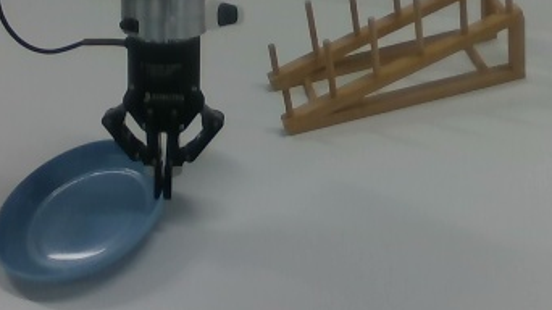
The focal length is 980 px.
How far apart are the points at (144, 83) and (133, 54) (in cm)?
3.2
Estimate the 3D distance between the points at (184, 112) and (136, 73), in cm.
6.8
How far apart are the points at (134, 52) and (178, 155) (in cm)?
12.5
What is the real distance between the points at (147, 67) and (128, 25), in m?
0.046
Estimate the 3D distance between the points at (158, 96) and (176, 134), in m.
0.044
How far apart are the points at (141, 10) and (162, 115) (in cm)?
12.1
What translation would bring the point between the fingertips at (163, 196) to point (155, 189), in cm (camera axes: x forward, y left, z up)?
-1.4, 0.7, 0.9
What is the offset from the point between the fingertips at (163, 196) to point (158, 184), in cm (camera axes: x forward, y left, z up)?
-1.5, 0.3, 1.4
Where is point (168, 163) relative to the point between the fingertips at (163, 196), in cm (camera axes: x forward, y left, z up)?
-2.1, -0.8, 3.7
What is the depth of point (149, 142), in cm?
102.0
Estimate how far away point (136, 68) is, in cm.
99.0
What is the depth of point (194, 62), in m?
1.004
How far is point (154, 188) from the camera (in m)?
1.043
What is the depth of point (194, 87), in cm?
101.6
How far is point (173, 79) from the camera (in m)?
0.988
